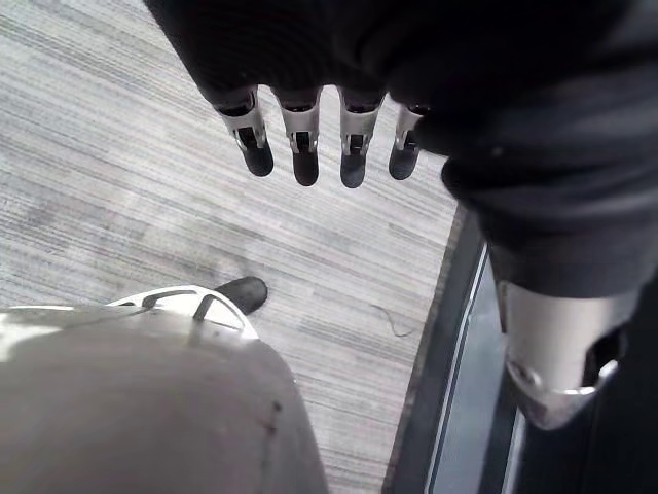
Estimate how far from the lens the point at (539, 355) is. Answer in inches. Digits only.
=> 3.3
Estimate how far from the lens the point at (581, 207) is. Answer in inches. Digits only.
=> 2.3
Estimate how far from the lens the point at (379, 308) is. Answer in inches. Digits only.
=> 26.2
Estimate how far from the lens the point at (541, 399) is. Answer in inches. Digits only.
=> 3.6
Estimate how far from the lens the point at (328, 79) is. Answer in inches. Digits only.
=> 3.6
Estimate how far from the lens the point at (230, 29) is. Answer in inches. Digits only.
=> 2.8
